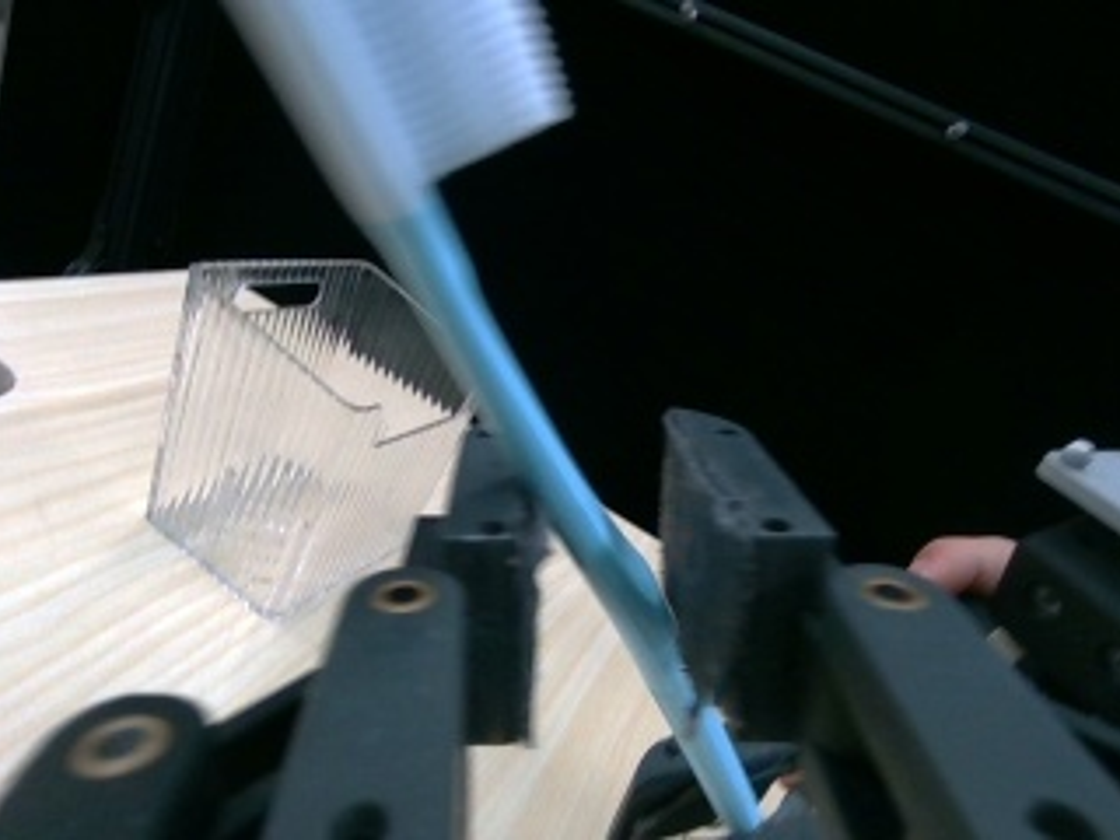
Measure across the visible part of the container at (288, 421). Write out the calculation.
Real span ~ 16.1 cm
Edges: (279, 616), (341, 261)
Span in the image = sqrt((341 - 279)**2 + (616 - 261)**2) = 360 px
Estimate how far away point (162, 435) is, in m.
0.31
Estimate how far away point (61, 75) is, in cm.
119.1
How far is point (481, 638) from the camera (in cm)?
8.0
